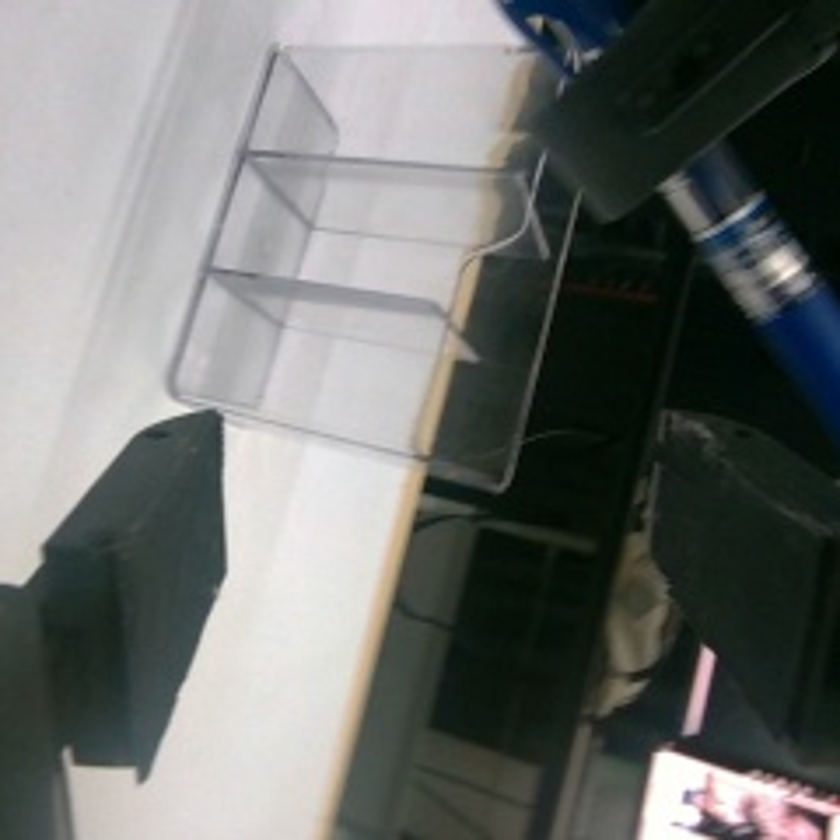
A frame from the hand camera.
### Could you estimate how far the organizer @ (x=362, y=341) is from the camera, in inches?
8.6 in

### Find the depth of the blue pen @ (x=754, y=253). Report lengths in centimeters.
13.5 cm

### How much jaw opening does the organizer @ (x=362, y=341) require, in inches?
4.5 in

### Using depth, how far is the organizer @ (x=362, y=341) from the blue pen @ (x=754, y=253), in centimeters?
11.0 cm

